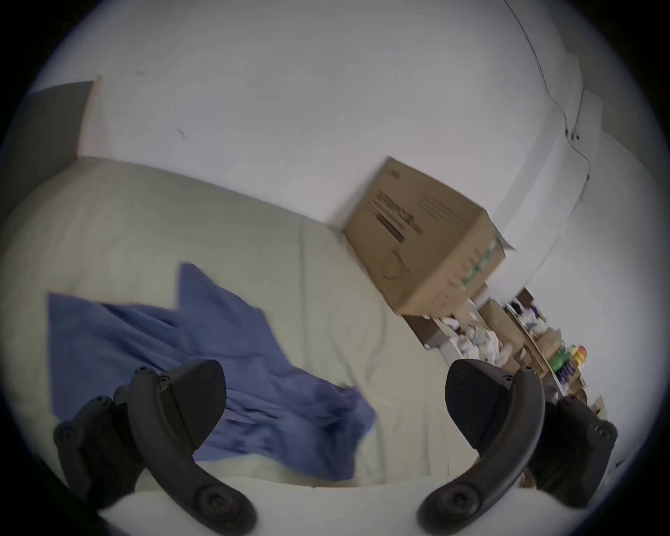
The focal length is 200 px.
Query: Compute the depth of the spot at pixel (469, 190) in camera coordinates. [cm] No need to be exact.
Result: 128 centimeters.
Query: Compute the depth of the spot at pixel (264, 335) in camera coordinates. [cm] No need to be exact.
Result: 35 centimeters.
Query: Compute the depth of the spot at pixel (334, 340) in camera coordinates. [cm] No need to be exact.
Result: 46 centimeters.
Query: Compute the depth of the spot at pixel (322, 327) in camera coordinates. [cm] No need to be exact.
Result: 47 centimeters.
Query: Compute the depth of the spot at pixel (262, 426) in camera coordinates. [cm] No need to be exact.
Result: 22 centimeters.
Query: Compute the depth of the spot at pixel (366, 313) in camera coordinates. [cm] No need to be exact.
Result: 64 centimeters.
